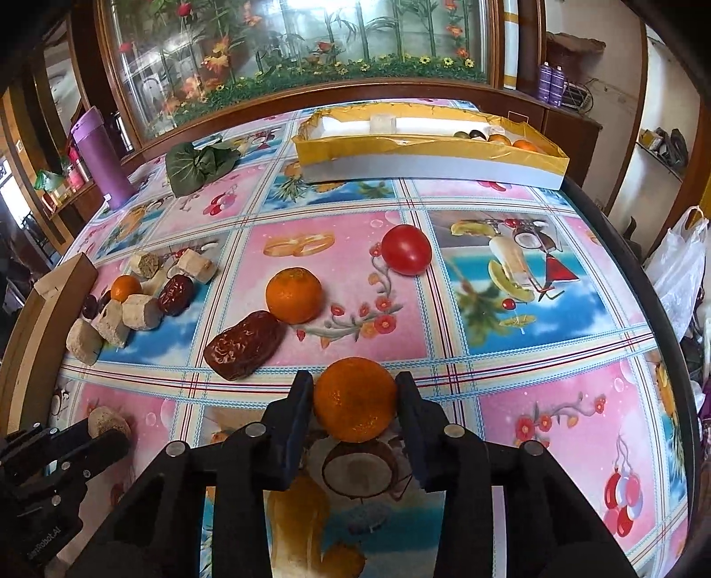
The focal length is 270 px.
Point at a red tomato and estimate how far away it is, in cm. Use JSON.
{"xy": [405, 245], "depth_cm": 15.4}
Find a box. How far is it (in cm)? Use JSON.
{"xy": [337, 147], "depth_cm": 21.3}
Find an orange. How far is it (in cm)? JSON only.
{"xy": [356, 392], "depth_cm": 10.3}
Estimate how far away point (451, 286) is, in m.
0.161
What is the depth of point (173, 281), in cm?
16.6
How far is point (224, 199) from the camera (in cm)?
26.3
